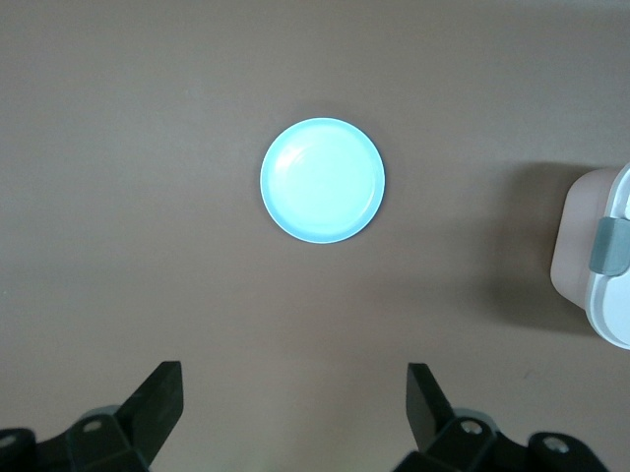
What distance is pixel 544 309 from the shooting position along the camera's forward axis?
23.46 inches

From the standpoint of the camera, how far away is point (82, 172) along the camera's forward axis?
0.61 meters

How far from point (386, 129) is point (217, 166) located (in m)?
0.27

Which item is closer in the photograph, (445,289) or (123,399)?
(445,289)

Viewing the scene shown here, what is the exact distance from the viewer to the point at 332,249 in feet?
1.97

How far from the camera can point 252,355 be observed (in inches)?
24.99

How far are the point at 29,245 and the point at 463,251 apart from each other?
70.6 centimetres

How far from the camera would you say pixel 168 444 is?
66.9cm

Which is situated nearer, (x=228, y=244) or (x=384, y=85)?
(x=384, y=85)

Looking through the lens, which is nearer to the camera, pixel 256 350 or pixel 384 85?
pixel 384 85

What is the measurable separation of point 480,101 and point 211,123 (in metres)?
0.40

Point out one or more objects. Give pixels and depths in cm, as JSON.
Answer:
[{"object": "white lidded box", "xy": [605, 262], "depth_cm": 42.7}, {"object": "light blue plate", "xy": [323, 180], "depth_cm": 57.9}]

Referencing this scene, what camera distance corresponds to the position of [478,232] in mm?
585

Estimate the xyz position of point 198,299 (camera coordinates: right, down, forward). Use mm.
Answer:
(-197, 97, 626)

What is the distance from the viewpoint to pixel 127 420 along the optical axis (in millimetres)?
114

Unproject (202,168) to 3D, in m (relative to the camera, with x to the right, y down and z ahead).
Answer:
(-0.181, -0.112, 0.594)

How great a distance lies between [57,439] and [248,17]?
0.59 metres

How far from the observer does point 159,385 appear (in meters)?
0.13
